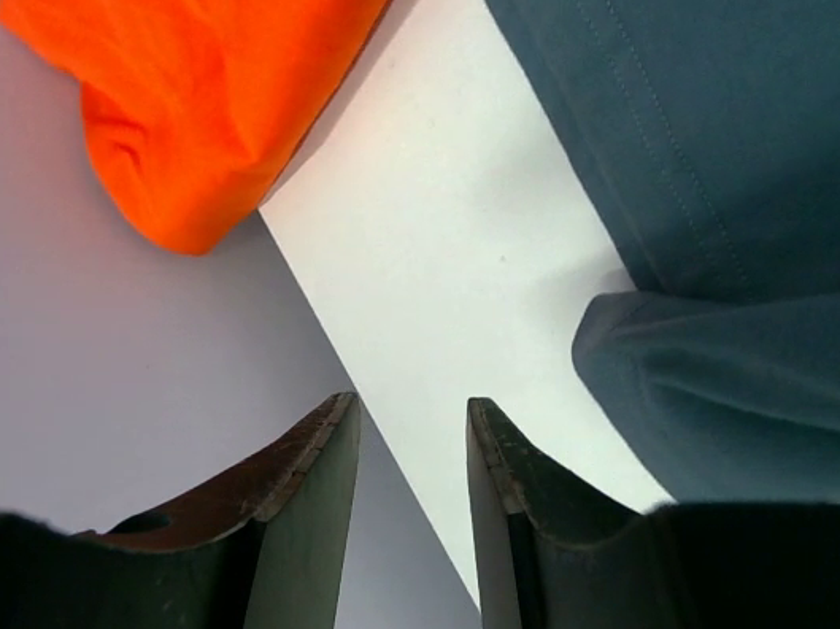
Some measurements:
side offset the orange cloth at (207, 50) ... Left 8.3 cm
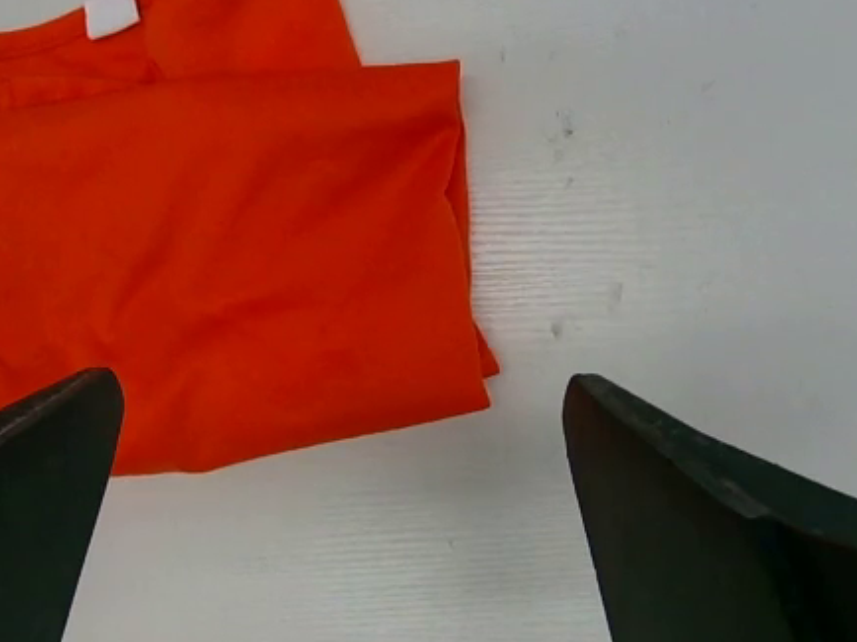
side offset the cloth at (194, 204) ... Left 6.8 cm
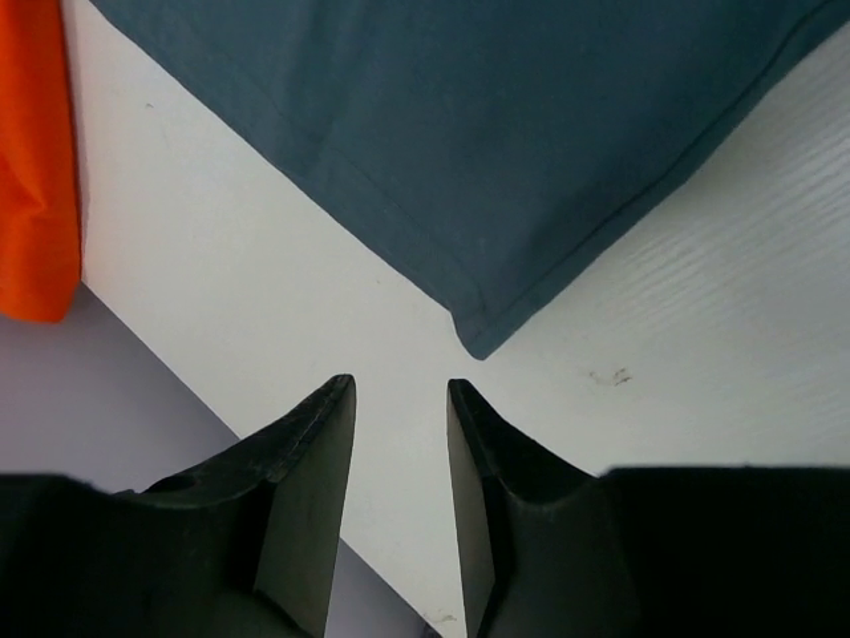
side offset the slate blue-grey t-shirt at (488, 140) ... Right 3.0 cm
